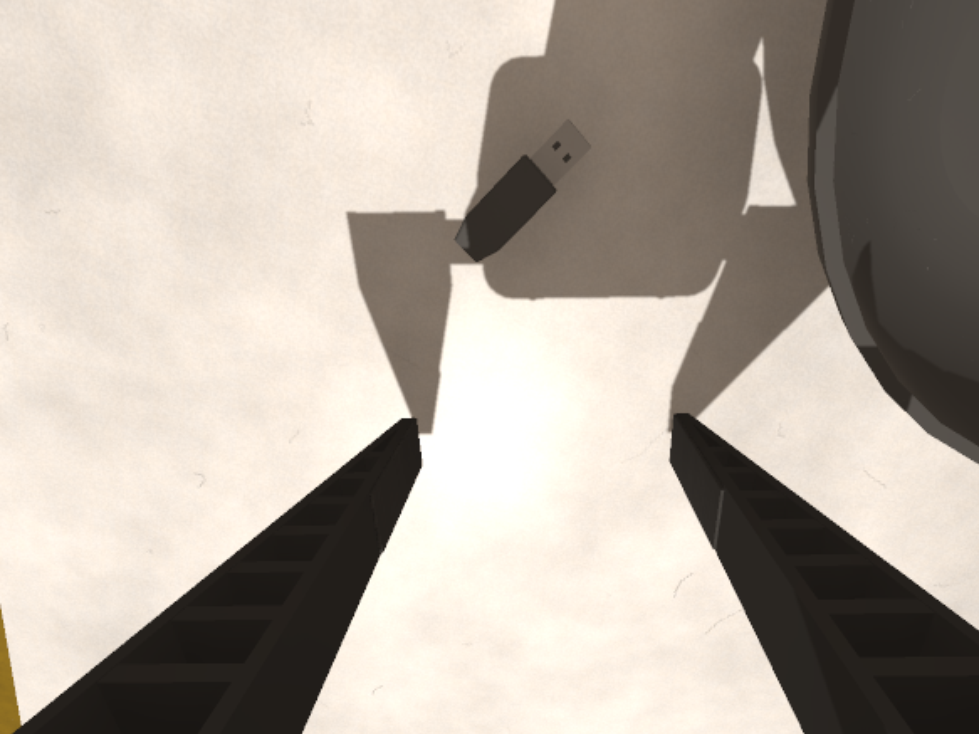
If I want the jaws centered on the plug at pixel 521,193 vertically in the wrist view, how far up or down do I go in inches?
It's 2.6 inches up.
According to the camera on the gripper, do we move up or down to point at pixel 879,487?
Go down.
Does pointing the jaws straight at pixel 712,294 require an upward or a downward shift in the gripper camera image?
Up, in the camera frame.
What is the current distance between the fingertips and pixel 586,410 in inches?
Something like 0.7 inches.
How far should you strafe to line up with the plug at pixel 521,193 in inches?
0.2 inches left, more or less.
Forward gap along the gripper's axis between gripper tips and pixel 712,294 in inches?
Something like 0.3 inches.
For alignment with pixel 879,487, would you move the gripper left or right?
Right, I think.
